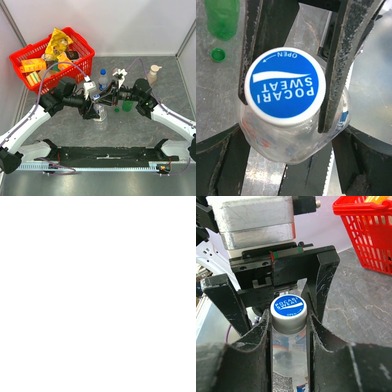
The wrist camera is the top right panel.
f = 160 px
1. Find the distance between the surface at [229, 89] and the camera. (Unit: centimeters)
approx. 35.2cm
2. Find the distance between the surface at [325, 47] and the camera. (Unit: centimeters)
approx. 46.8cm
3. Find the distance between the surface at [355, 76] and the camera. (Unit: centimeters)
approx. 50.7cm
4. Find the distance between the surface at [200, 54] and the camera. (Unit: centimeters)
approx. 33.9cm
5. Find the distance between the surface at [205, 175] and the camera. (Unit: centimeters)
approx. 7.0cm
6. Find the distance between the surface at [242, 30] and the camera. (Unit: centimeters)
approx. 38.4cm
